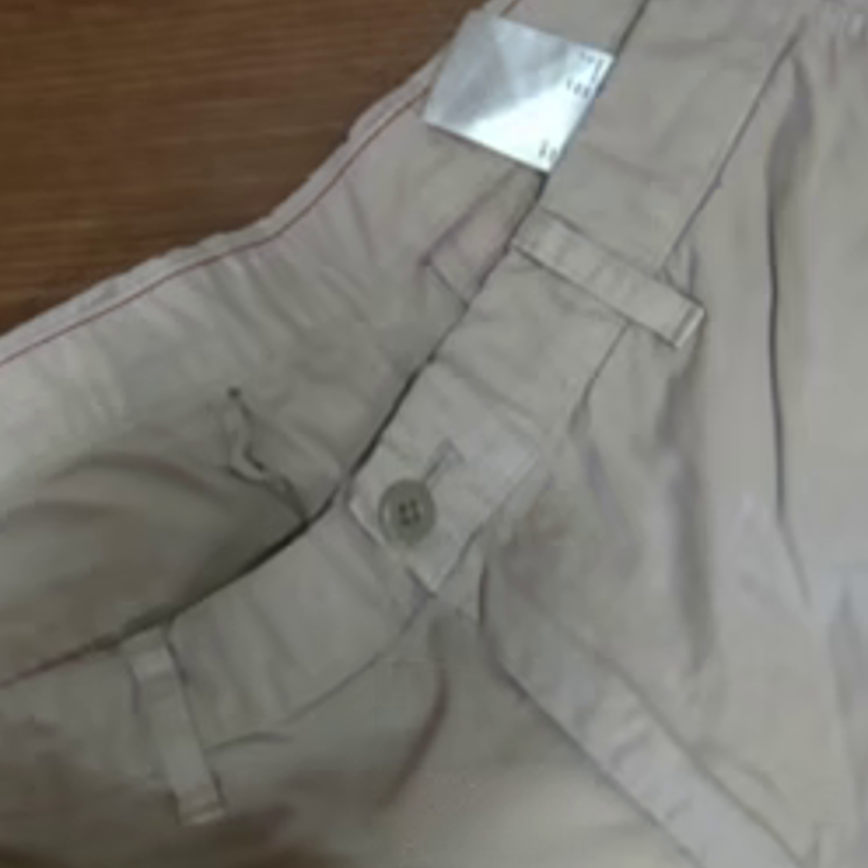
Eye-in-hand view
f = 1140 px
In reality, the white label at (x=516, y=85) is 41 millimeters wide.
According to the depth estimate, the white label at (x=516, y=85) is 324 millimeters from the camera.
